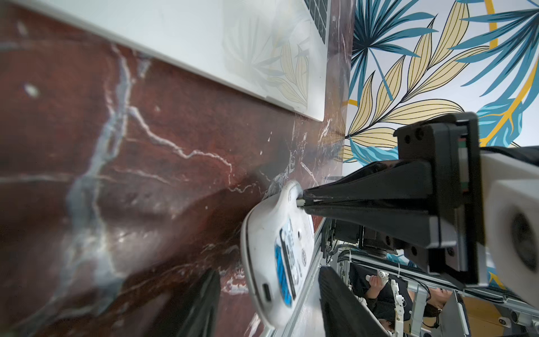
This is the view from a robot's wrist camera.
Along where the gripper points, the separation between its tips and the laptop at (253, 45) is 6.4cm.
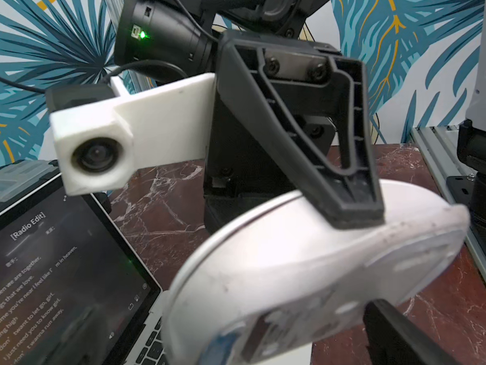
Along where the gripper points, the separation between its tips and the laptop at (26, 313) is 10.8cm.
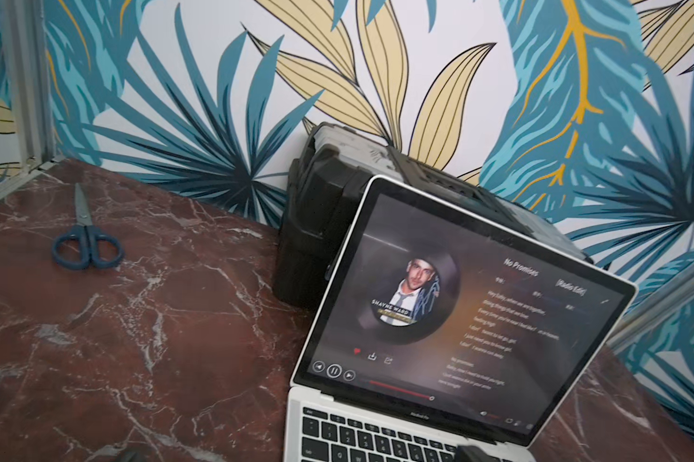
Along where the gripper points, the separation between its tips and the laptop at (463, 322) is 20.3cm.
